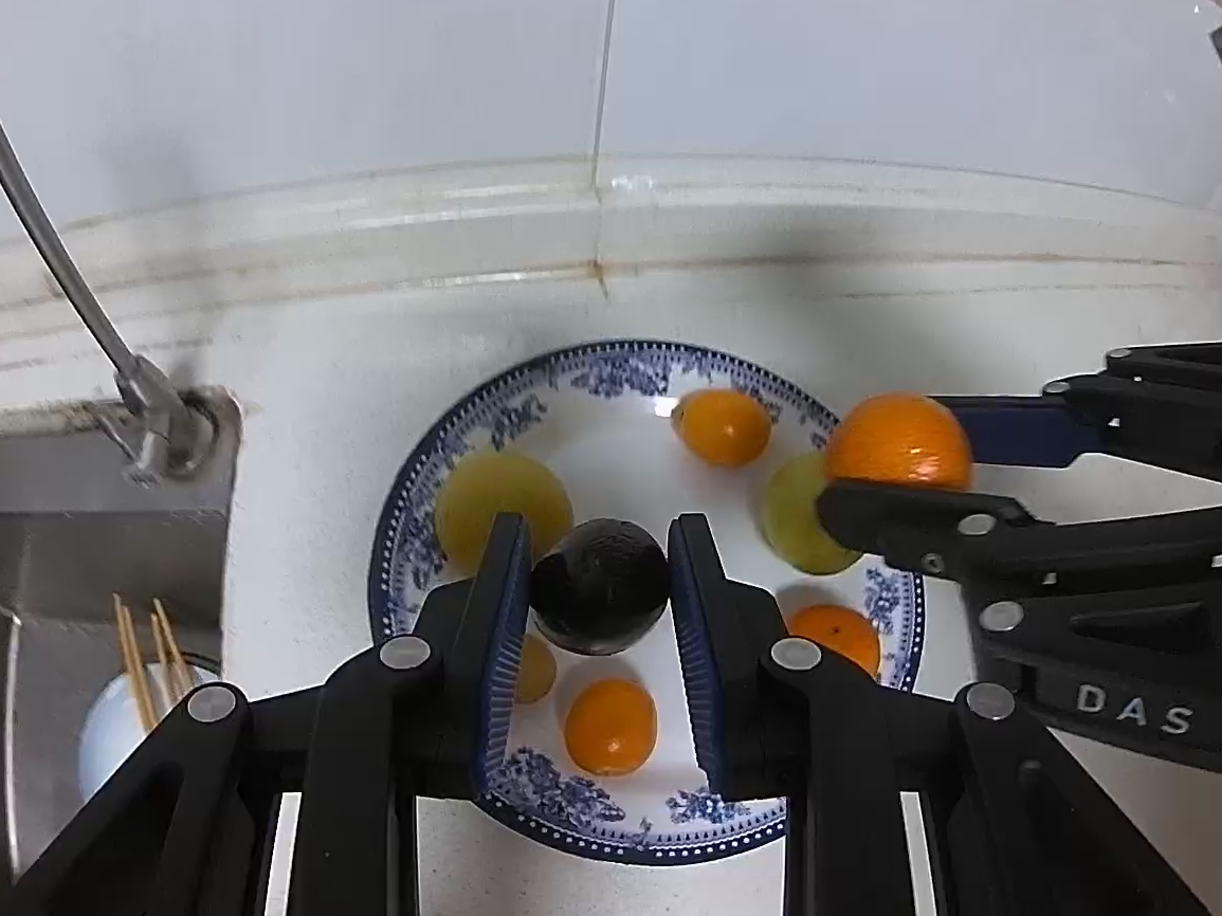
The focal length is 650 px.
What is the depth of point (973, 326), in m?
0.353
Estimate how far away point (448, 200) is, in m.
0.304
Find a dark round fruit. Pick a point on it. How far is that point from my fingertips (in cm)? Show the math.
Where the fingertips would meet: at (597, 536), depth: about 13.1 cm
Dark round fruit: at (600, 584), depth: about 11.5 cm
Ahead = object depth - fingertip depth = 11.5 - 13.1 = -1.6 cm
Right of the fingertips: about 0.1 cm
Down from the fingertips: about 0.5 cm
Total distance = sqrt(ahead^2 + right^2 + down^2) = sqrt((-1.6)^2 + 0.1^2 + 0.5^2) = 1.7 cm
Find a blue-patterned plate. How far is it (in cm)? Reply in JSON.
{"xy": [491, 426], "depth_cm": 27.1}
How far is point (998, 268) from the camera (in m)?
0.390
